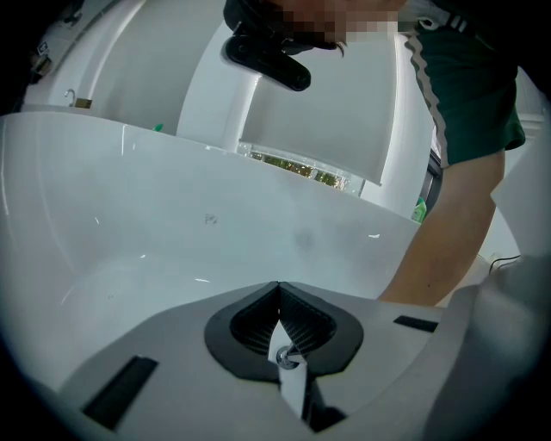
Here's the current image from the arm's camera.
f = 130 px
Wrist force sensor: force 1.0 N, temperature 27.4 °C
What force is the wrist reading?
The wrist force sensor reads 1.0 N.
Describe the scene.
A wide-angle view looks across a glossy white, tub-like basin, with a gripper with black parts in the foreground. A person in a dark green short-sleeved top leans in on the right, with a black device near their head. Windows are visible in the background.
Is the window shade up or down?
Mostly down, with a gap below
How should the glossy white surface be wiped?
Gently, with a soft cloth
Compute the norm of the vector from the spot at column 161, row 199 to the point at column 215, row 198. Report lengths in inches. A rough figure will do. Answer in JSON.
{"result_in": 8}
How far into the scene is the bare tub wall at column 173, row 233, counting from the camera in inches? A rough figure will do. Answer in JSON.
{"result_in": 15}
